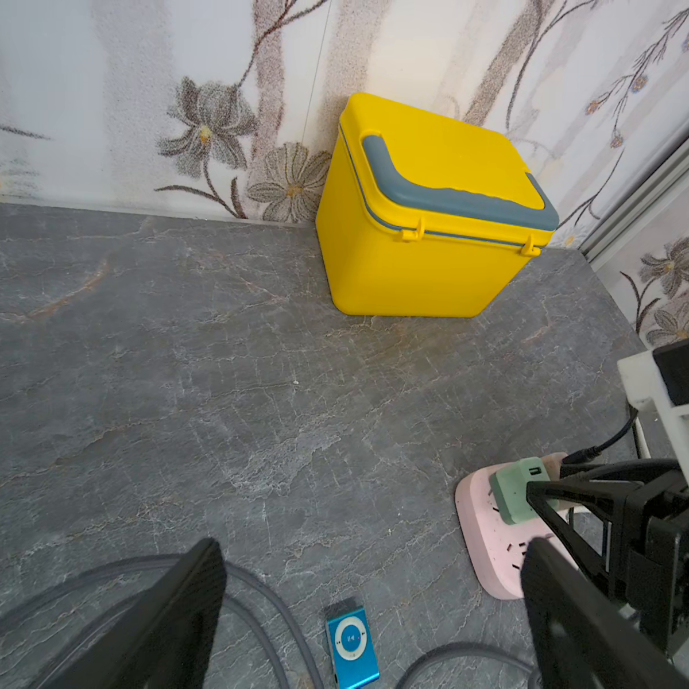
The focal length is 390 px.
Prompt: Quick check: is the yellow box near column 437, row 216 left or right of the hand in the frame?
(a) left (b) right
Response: b

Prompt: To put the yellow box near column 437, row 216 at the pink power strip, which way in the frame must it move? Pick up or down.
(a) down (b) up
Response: a

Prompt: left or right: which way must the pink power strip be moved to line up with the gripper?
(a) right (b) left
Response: b

